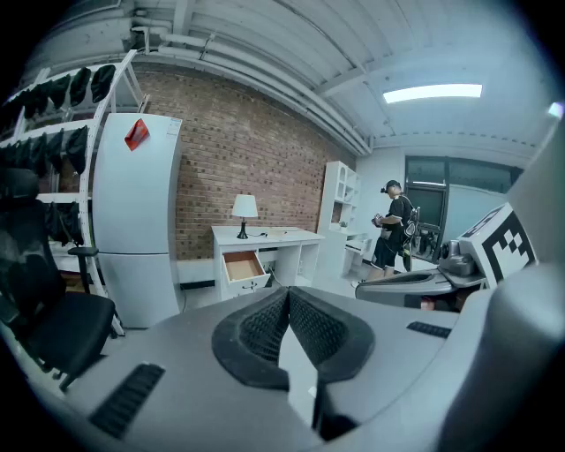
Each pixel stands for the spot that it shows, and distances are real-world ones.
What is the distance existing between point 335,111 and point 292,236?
2.239 meters

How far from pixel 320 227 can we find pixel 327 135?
1.763m

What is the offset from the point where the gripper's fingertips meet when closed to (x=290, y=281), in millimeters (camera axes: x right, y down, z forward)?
(60, 641, 1455)

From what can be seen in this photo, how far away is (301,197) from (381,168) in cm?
216.0

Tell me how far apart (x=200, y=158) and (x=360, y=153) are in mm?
3231

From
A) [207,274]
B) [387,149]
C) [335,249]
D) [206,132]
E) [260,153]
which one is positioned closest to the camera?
[206,132]

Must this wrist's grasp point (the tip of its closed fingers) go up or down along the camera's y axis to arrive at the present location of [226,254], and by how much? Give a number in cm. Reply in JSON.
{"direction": "down", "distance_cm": 18.9}

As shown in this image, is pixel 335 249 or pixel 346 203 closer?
pixel 335 249

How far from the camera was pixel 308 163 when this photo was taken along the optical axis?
204.6 cm

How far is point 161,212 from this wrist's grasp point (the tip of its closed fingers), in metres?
0.905

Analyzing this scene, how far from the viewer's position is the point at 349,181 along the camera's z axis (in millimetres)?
2349

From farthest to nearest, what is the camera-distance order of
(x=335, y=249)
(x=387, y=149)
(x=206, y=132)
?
1. (x=387, y=149)
2. (x=335, y=249)
3. (x=206, y=132)

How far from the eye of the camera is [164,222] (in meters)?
0.645

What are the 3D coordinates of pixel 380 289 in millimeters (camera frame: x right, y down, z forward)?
(94, 63, 107)

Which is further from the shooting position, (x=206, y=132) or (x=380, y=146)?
(x=380, y=146)

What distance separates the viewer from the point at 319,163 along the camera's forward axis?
86.33 inches

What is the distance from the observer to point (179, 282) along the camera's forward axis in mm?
1183

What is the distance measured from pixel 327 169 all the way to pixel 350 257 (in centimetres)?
158.7

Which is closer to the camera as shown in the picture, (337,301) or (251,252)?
(337,301)

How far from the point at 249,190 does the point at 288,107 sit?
1400 mm

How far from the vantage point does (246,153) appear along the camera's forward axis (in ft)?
4.692

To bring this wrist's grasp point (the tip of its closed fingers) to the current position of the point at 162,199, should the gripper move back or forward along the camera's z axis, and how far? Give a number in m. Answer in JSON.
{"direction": "forward", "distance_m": 0.506}

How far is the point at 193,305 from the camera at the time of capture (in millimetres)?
1061

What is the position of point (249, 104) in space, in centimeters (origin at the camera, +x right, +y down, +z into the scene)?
(-42.8, -147.1, 127.4)

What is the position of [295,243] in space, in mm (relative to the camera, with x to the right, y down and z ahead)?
(113, 192, 1373)

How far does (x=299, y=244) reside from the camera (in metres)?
1.424

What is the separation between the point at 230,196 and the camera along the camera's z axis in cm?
143.5
